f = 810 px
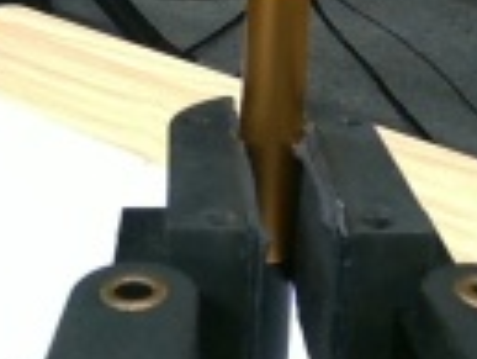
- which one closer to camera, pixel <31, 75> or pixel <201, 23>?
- pixel <31, 75>
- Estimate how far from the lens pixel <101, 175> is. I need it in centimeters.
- 41.8 cm
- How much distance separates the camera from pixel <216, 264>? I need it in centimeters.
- 7.6 cm
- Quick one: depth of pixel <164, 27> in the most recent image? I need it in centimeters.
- 162.2 cm
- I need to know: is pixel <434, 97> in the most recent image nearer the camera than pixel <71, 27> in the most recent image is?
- no
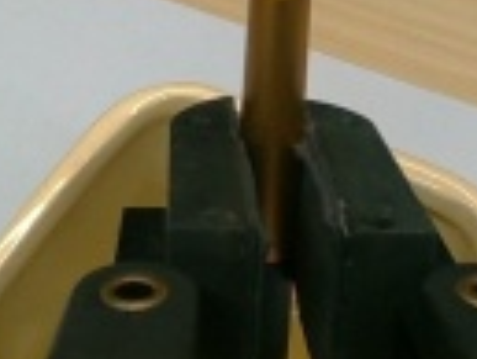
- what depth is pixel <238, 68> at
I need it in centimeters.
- 32.9 cm
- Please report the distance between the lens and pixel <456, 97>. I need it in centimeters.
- 34.4 cm
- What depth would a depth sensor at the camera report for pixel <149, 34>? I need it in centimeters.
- 34.0 cm
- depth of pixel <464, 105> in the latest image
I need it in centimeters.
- 31.4 cm
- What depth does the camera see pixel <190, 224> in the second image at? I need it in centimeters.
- 7.7 cm
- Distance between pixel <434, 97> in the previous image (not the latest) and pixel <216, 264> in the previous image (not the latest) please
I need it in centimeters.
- 142.4 cm
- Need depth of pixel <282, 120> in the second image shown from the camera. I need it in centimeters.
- 9.6 cm
